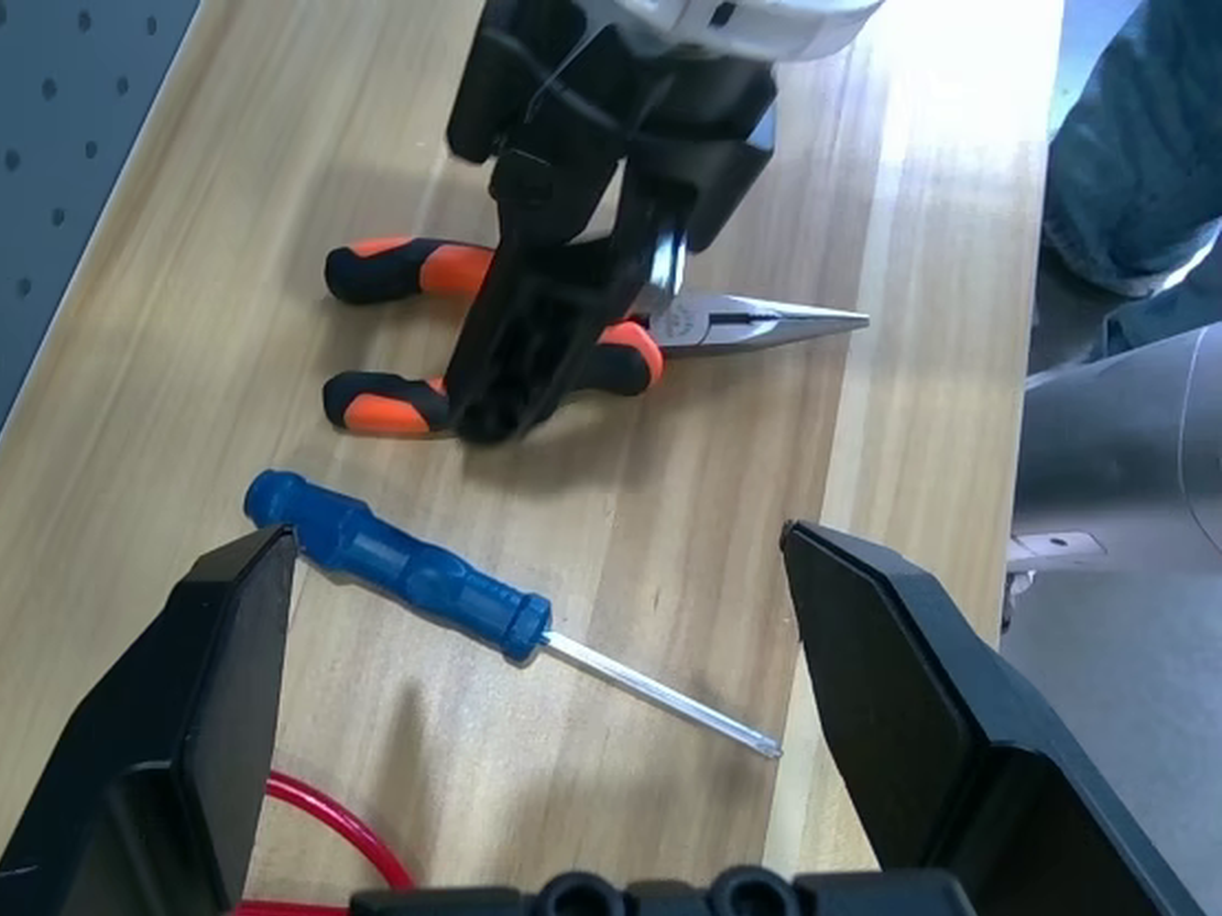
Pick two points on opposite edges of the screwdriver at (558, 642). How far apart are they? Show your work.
Real size ≈ 16.2 cm
Edges: (249, 488), (781, 754)
Size in the image = √((781 - 249)² + (754 - 488)²) = 595 px
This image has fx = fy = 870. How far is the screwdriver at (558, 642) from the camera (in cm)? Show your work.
Depth = focal length · real size / size in the image = 870 · 16.2 / 595 = 23.7 cm
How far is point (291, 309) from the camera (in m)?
0.272
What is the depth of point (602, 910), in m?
0.062
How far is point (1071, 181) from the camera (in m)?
0.968
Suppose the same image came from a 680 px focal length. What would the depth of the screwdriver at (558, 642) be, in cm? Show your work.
Depth = focal length · real size / size in the image = 680 · 16.2 / 595 = 18.5 cm
